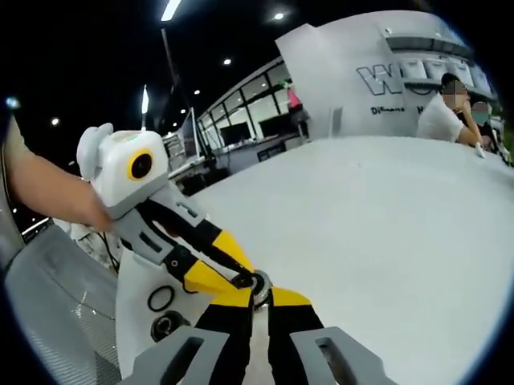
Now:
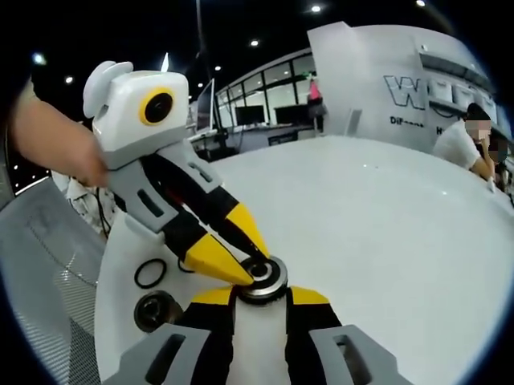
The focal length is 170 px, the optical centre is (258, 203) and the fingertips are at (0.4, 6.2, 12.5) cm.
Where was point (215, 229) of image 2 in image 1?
[207, 254]
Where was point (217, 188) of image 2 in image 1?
[202, 221]
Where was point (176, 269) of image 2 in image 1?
[182, 292]
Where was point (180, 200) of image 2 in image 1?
[174, 234]
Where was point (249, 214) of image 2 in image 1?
[232, 238]
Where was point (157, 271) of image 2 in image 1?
[166, 296]
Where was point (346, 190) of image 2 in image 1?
[330, 195]
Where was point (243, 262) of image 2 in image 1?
[234, 279]
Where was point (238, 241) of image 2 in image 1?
[226, 261]
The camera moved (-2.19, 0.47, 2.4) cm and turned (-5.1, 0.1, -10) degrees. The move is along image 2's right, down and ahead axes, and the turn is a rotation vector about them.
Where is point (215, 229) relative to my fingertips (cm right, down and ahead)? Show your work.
Match in image 1: (207, 254)
Lens distortion: too large to triangulate
Estimated depth ≈ 13.5 cm
Right of the camera ≈ -3.5 cm
Down from the camera ≈ 2.2 cm
Offset = (right, down, depth) - fingertips = (-3.5, 2.2, 13.5) - (0.4, 6.2, 12.5) = (-3.9, -4.0, 1.0) cm
Between the fingers? no
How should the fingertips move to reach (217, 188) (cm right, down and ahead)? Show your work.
Match in image 1: (202, 221)
Lens distortion: too large to triangulate
Estimated depth ≈ 13.2 cm
Right of the camera = (x - centre x) * depth / focal length = (217 - 258) * 13.2 / 170 = -3.2 cm
Down from the camera = (y - centre y) * depth / focal length = (188 - 203) * 13.2 / 170 = -1.2 cm
Offset = (right, down, depth) - fingertips = (-3.2, -1.2, 13.2) - (0.4, 6.2, 12.5) = (-3.6, -7.4, 0.7) cm
Between the fingers? no
